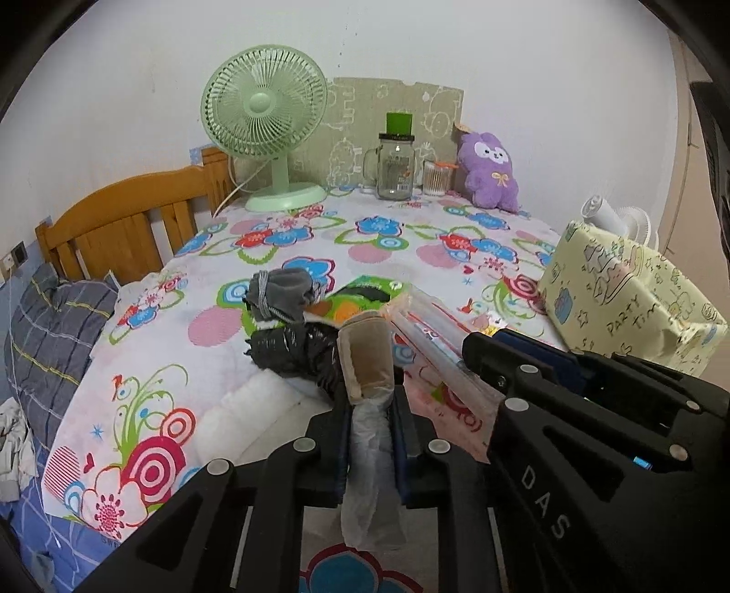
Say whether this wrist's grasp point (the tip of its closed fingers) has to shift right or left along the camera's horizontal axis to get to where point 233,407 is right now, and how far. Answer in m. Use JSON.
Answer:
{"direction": "left", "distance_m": 0.075}

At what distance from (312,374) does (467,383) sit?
0.304 feet

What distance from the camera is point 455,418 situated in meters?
0.166

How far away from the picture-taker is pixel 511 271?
0.321m

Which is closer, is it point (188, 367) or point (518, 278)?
point (188, 367)

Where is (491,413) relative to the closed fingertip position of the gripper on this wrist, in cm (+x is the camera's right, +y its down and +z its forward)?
(6.4, 1.4, 0.0)

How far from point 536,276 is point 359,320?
30.7cm

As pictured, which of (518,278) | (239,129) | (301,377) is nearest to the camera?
(301,377)

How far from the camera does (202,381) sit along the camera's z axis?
18.2 cm

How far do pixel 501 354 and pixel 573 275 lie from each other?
0.548ft

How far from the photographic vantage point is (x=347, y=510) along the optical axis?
0.269 ft

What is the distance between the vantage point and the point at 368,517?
3.02 inches

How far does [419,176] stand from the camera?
24.25 inches

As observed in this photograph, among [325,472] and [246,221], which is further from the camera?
[246,221]

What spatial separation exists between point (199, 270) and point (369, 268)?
219mm

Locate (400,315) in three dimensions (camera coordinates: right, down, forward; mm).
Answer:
(20, -2, 175)

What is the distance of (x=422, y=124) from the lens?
55.1 cm

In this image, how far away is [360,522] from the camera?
0.078 metres

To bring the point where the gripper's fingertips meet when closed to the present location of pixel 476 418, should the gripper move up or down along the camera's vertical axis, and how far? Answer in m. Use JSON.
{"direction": "down", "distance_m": 0.030}

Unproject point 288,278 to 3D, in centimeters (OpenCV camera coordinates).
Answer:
(-6.7, -3.4, 22.9)

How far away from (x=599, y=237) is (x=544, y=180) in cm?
61.7

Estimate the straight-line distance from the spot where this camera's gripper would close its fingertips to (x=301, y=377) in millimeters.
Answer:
60

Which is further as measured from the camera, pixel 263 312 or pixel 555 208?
pixel 555 208

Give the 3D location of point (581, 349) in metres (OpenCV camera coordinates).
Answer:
(0.181, 0.026, 0.187)

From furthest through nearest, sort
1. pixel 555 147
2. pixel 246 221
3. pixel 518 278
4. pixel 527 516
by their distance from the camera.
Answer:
pixel 555 147
pixel 246 221
pixel 518 278
pixel 527 516

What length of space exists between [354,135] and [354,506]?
0.693 meters

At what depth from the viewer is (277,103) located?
32.7 centimetres
